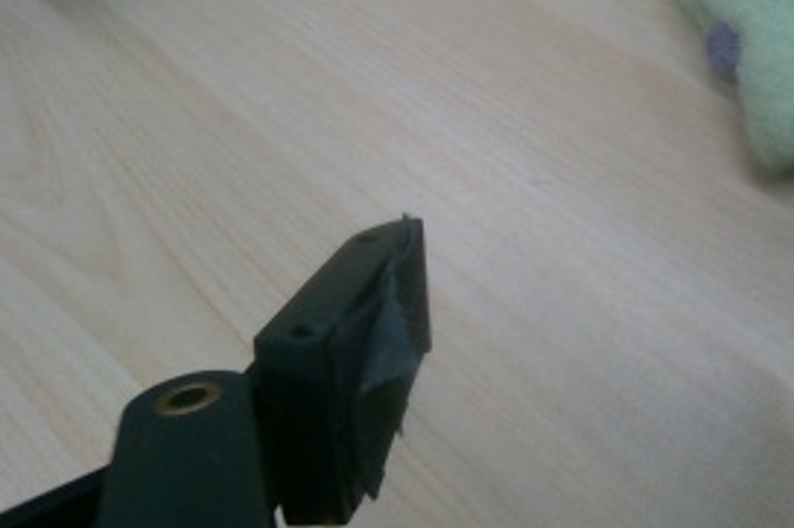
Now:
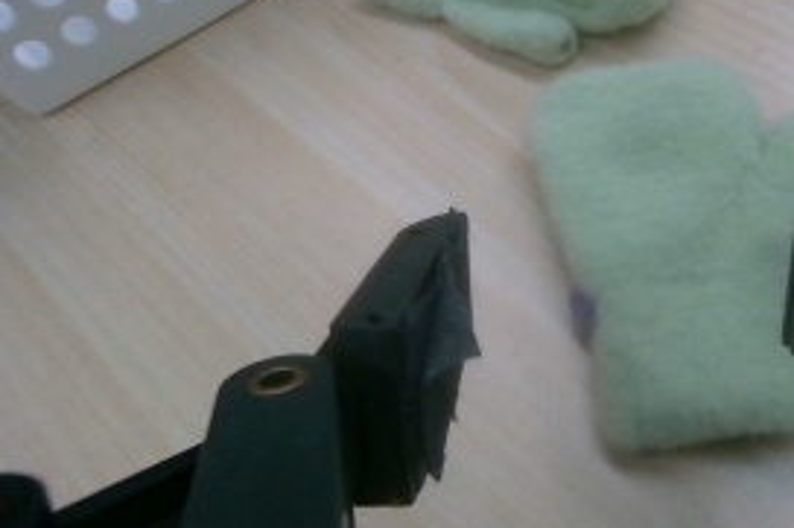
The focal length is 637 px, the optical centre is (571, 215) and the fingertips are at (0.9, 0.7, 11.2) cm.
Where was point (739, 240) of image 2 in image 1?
out of view
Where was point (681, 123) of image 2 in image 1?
out of view
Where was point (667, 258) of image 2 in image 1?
out of view
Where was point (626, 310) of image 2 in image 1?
[774, 31]
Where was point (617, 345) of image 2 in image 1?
[767, 63]
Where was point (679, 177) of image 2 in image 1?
out of view
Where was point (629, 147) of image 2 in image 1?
out of view
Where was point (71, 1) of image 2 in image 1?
out of view
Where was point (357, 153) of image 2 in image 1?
out of view
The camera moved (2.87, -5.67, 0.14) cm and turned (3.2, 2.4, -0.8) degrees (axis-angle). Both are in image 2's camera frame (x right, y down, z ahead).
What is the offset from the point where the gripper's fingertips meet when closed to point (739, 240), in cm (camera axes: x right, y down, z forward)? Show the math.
In image 1: out of view, so can't triangulate
Depth ≈ 16.0 cm
Right of the camera = (x − centre x) × depth ÷ focal length = (739 − 571) × 16.0 ÷ 637 = 4.2 cm
Down from the camera = (y − centre y) × depth ÷ focal length = (240 − 215) × 16.0 ÷ 637 = 0.6 cm
Offset = (right, down, depth) − fingertips = (4.2, 0.6, 16.0) − (0.9, 0.7, 11.2) = (3.3, -0.1, 4.8) cm
Between the fingers? no
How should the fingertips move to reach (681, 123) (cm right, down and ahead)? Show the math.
In image 1: out of view, so can't triangulate
Depth ≈ 17.6 cm
Right of the camera = (x − centre x) × depth ÷ focal length = (681 − 571) × 17.6 ÷ 637 = 3.0 cm
Down from the camera = (y − centre y) × depth ÷ focal length = (123 − 215) × 17.6 ÷ 637 = -2.5 cm
Offset = (right, down, depth) − fingertips = (3.0, -2.5, 17.6) − (0.9, 0.7, 11.2) = (2.1, -3.2, 6.4) cm
Between the fingers? no
